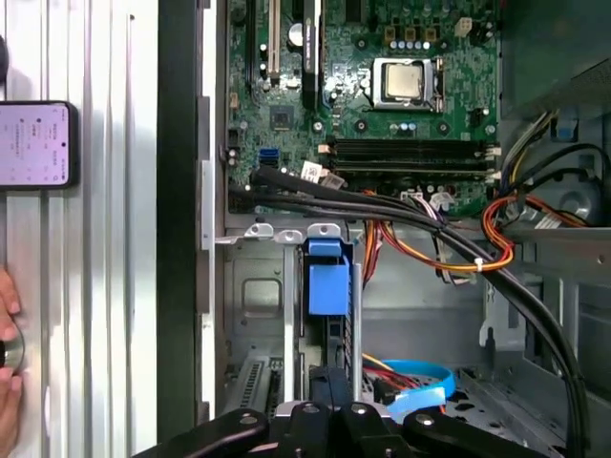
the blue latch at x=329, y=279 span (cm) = 4.0
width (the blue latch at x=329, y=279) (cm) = 2.1
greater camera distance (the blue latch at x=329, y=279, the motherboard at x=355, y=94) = motherboard
